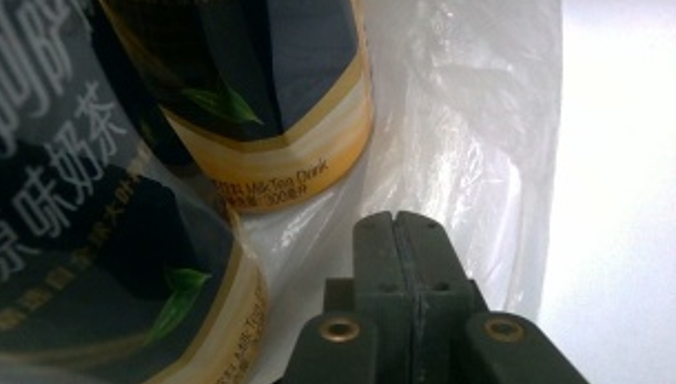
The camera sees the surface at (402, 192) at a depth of 116 mm.
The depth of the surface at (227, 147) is 102 mm.
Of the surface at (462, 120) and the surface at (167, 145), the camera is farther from the surface at (462, 120).
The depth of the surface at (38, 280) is 48 mm.
